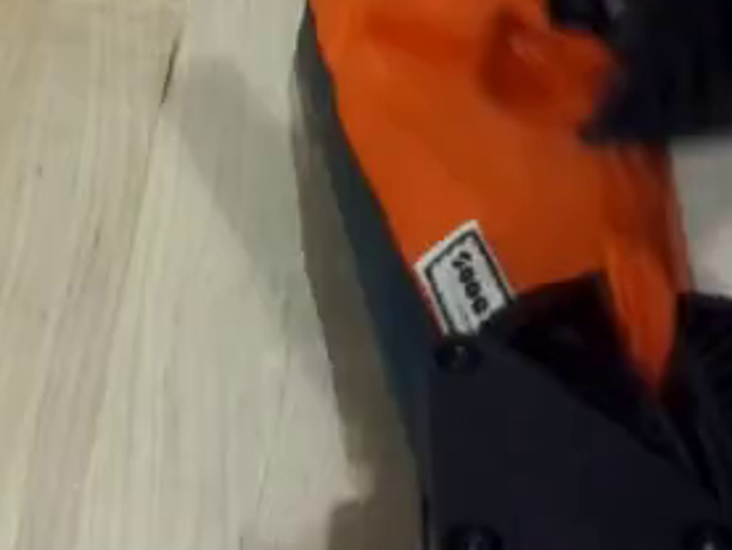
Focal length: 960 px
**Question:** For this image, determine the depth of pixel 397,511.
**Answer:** 10.8 inches

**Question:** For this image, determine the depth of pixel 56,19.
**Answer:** 13.5 inches

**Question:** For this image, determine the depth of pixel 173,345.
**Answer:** 11.5 inches

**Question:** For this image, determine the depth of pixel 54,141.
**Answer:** 12.6 inches

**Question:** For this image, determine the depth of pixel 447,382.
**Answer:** 6.0 inches

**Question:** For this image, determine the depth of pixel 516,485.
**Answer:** 5.2 inches

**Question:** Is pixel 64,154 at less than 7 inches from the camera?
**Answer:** No

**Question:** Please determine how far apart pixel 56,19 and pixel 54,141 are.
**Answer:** 2.0 inches

